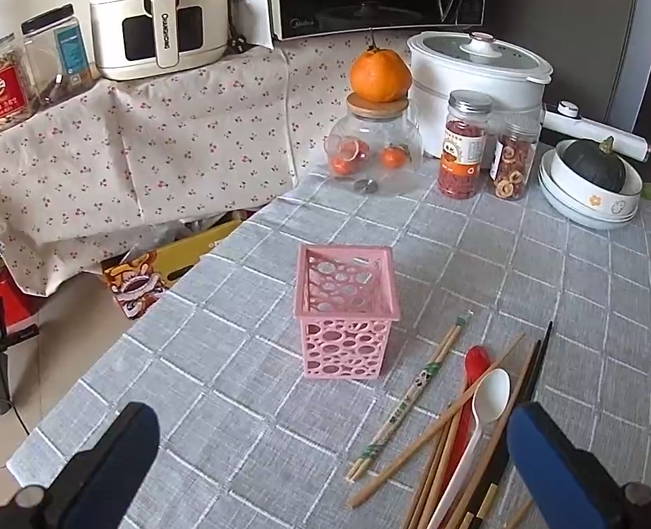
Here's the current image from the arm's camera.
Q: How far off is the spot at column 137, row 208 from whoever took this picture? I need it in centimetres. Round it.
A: 66 cm
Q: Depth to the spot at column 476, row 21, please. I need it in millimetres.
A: 716 mm
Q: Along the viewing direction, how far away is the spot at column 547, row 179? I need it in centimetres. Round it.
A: 54 cm
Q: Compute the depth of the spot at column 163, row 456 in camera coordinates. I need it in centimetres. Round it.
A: 31 cm
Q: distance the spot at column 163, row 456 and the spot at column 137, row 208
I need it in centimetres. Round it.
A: 48 cm
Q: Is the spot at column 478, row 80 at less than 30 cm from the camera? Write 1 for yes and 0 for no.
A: 0
